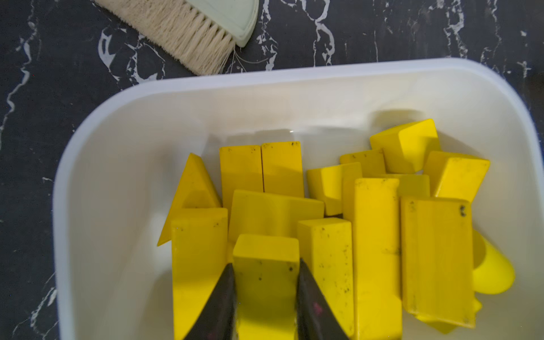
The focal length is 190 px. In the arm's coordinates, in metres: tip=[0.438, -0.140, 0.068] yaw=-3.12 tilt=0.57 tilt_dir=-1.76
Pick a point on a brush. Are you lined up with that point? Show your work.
Brush: at (191, 36)
Going straight down, the gripper lands at: (266, 273)
Offset right in the picture ≈ -0.051 m
Offset up in the picture ≈ 0.146 m
Picture right, in the arm's axes = (cos(yaw), sin(yaw)) = (cos(-3.12), sin(-3.12)) = (-1.000, -0.022)
Picture up, in the arm's axes = (-sin(yaw), cos(yaw)) = (0.022, -1.000)
Move = offset right × picture right + offset up × picture up = -0.051 × (-1.000, -0.022) + 0.146 × (0.022, -1.000) = (0.054, -0.145) m
New position = tip + move = (0.438, -0.140) + (0.054, -0.145) = (0.492, -0.285) m
Distance to move = √(0.054² + (-0.145)²) = 0.155 m
Lined up (within 0.02 m)? 0.155 ≥ 0.02, so no
